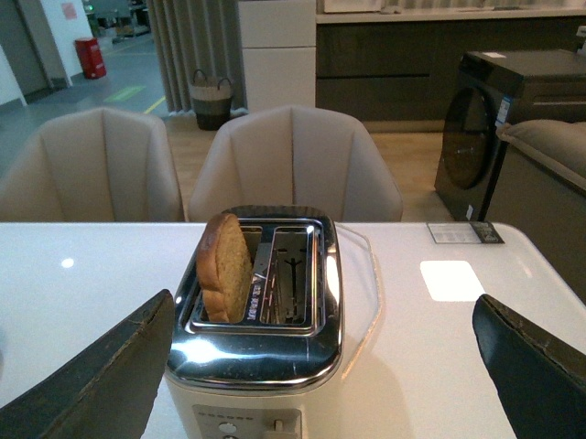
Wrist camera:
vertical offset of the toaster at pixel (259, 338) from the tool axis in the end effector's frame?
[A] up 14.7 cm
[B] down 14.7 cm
B

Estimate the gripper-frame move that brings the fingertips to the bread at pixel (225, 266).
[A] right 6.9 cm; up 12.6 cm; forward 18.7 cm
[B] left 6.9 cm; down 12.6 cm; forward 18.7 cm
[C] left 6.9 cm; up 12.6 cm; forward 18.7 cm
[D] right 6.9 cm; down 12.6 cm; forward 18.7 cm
B

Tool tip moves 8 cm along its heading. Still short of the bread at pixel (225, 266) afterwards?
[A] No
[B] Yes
B

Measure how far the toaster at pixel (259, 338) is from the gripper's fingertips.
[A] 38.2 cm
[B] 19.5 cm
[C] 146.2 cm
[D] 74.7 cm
B

